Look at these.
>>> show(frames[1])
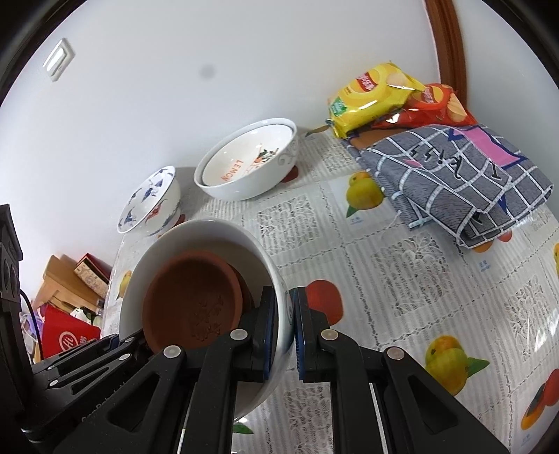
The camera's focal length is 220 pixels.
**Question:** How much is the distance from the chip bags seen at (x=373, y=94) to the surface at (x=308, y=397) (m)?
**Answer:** 0.420 metres

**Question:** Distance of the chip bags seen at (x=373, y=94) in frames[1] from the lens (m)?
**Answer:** 0.272 metres

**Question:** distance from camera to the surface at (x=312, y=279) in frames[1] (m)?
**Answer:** 0.236 metres

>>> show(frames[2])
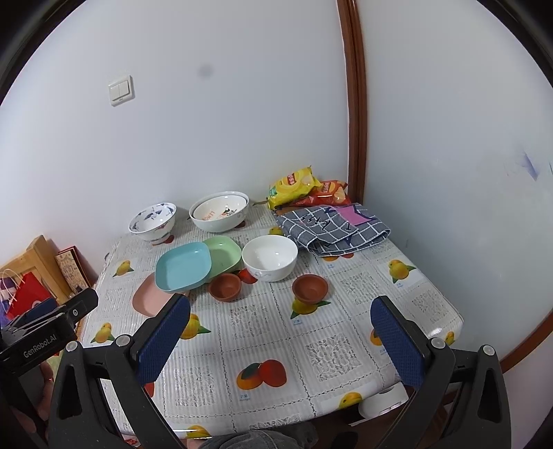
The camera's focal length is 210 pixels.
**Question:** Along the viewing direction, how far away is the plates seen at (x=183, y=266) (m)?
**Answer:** 0.474 metres

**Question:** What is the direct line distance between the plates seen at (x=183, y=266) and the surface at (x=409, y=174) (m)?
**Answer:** 0.686 metres

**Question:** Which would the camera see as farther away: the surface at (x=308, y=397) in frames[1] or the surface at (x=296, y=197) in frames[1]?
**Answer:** the surface at (x=296, y=197) in frames[1]

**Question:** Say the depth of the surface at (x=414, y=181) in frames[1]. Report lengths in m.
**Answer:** 0.188 metres

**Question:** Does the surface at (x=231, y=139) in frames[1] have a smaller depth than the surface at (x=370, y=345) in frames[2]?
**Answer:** no

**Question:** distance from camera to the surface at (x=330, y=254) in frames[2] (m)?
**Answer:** 0.505 metres

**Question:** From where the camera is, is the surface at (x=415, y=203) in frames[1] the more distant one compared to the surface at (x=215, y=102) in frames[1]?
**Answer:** no

